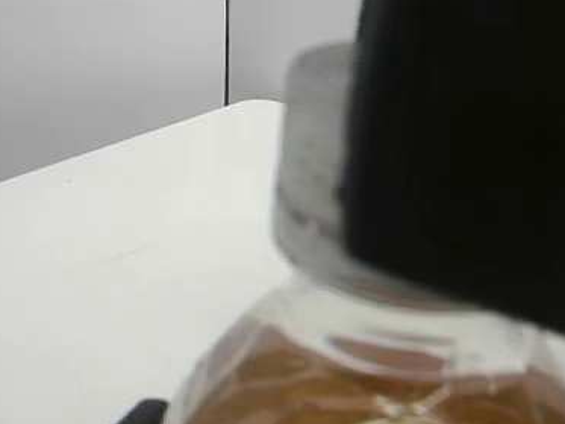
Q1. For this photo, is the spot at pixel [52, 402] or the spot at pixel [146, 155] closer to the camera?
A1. spot at pixel [52, 402]

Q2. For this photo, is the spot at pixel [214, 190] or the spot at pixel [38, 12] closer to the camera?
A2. spot at pixel [214, 190]

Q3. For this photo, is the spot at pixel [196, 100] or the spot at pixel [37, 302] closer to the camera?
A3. spot at pixel [37, 302]

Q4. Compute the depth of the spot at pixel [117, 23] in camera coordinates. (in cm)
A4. 62.9

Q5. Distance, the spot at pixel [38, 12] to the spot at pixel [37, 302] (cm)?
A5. 29.3

